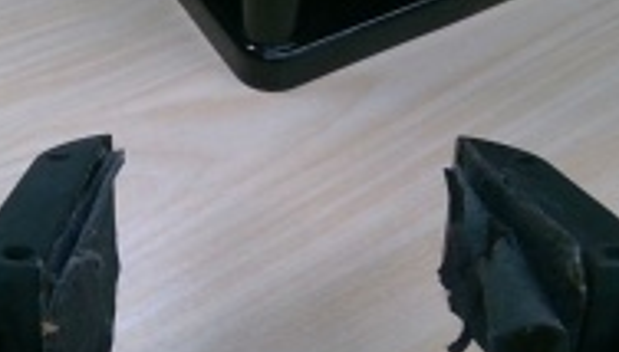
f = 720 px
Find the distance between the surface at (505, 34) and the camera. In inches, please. Looks like 9.2in.
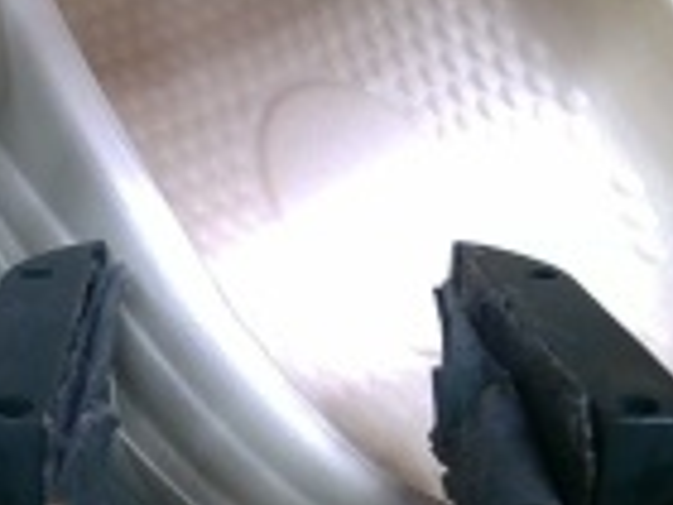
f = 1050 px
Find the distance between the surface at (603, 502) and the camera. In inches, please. Looks like 2.8in.
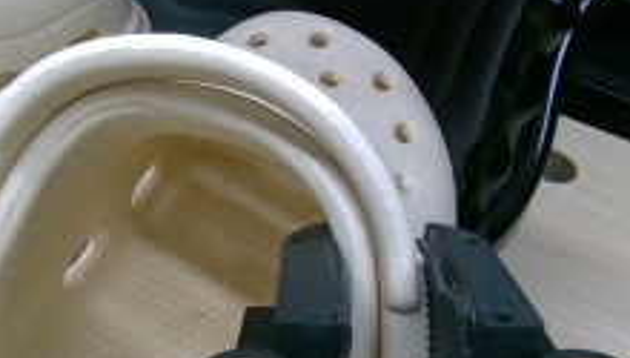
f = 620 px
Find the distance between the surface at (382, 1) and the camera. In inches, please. Looks like 12.6in.
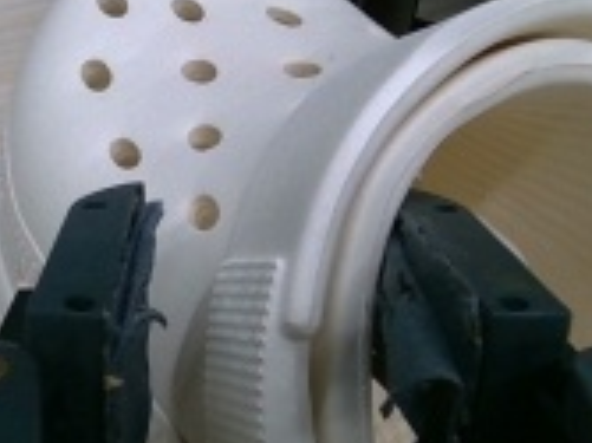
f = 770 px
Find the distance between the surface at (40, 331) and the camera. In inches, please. Looks like 2.8in.
